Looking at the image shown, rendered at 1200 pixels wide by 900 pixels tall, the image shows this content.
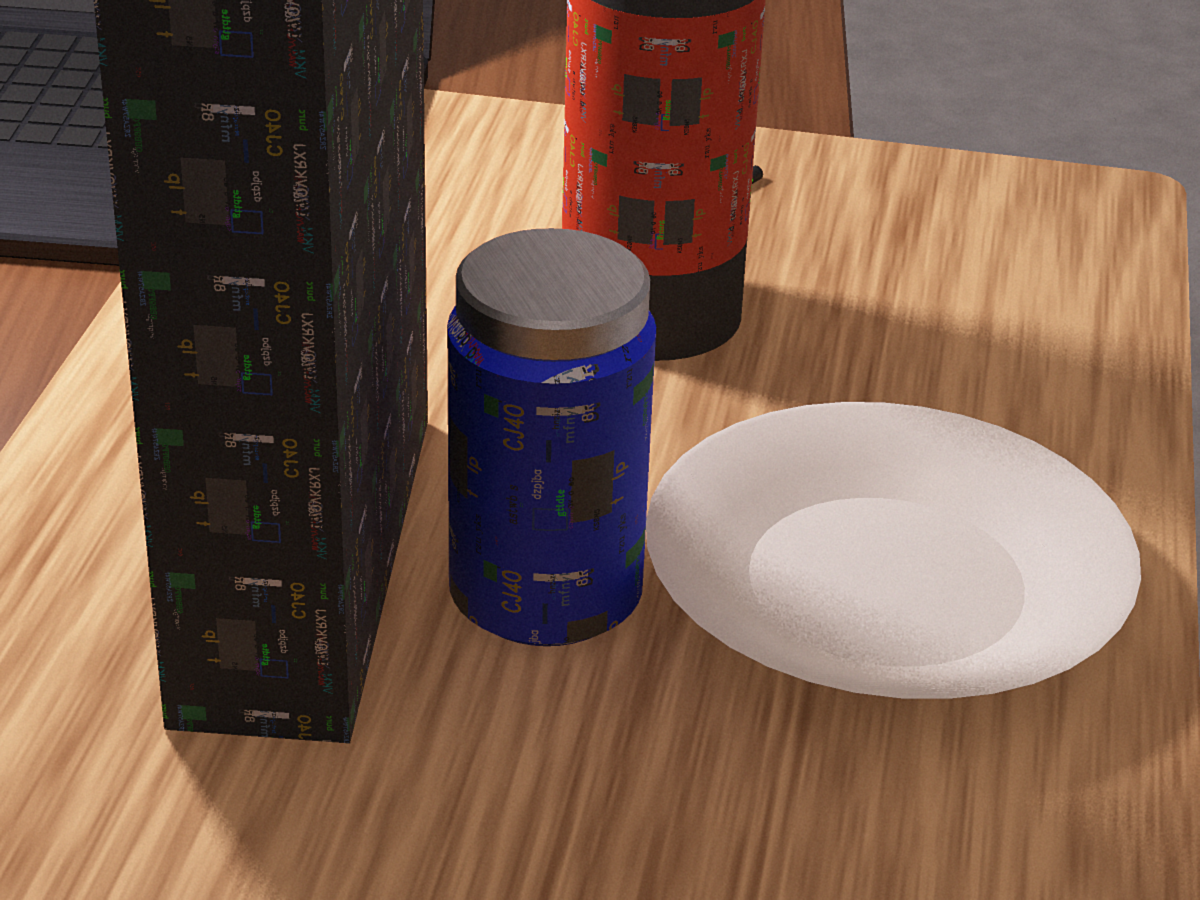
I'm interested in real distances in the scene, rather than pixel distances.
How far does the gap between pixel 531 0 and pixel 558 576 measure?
0.542m

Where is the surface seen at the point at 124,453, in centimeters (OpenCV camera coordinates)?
(-18.0, 0.1, 90.1)

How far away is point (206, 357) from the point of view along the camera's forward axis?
27.13 inches

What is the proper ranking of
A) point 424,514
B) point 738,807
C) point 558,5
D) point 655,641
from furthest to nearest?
point 558,5, point 424,514, point 655,641, point 738,807

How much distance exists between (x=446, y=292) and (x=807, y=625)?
0.858ft

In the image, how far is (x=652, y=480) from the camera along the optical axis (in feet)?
2.943

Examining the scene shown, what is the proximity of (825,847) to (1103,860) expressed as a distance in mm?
86

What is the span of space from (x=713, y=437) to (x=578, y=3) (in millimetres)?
172

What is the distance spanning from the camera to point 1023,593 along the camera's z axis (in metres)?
0.840

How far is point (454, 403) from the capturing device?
775mm

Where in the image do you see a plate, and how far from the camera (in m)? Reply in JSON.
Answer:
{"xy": [893, 550], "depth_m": 0.859}

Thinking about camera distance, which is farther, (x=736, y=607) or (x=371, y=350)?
(x=736, y=607)

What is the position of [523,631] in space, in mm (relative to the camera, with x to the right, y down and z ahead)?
(-26, 61, 804)

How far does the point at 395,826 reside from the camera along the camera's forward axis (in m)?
0.740

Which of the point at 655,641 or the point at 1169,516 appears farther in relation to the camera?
the point at 1169,516

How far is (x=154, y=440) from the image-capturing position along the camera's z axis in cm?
70.7

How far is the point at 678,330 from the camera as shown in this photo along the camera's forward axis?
3.148 feet

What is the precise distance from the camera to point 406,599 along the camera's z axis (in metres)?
0.833
